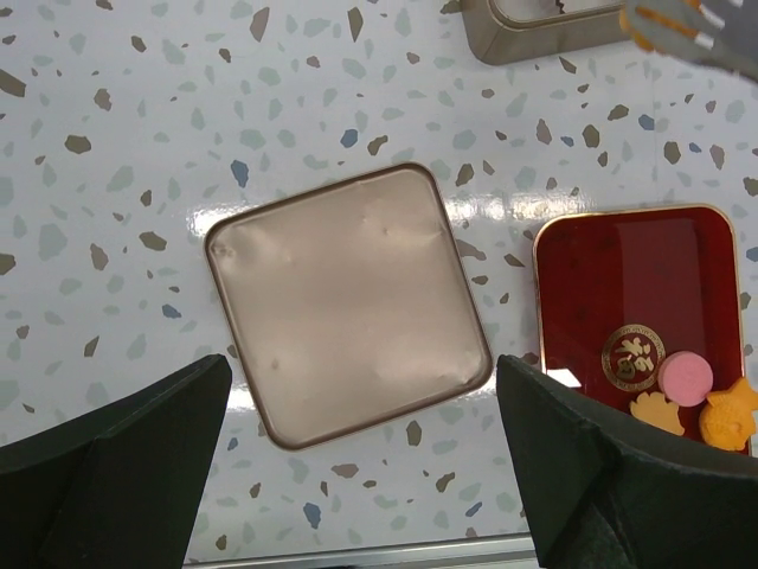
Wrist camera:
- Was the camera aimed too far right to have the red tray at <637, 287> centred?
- No
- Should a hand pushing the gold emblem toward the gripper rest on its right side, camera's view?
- Yes
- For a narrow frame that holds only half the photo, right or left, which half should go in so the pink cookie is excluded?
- Left
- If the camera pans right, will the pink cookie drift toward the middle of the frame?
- Yes
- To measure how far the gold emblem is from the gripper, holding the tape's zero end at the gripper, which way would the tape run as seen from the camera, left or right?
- Right
